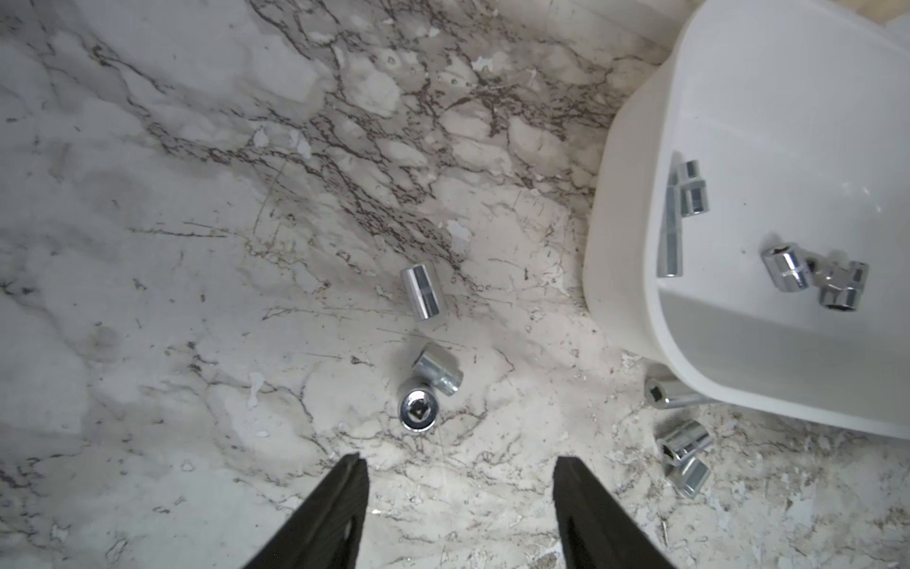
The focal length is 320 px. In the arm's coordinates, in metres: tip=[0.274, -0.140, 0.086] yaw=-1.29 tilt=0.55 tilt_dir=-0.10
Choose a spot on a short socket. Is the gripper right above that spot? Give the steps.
Short socket: pixel (690, 437)
Spot straight below the gripper: (432, 408)
Gap right in the picture ≈ 0.153 m
Gap up in the picture ≈ -0.028 m
Picture right, in the arm's axes = (cos(yaw), sin(yaw)) = (cos(-1.29), sin(-1.29)) = (0.277, -0.961)
Picture up, in the arm's axes = (-sin(yaw), cos(yaw)) = (0.961, 0.277)
Move = gap right × picture right + gap up × picture up = 0.153 × (0.277, -0.961) + (-0.028) × (0.961, 0.277) = (0.015, -0.155) m
New position = tip + move = (0.274, -0.140) + (0.015, -0.155) = (0.289, -0.295) m
Distance to move = √(0.015² + (-0.155)²) = 0.156 m
Lined up (within 0.02 m)? 0.156 ≥ 0.02, so no
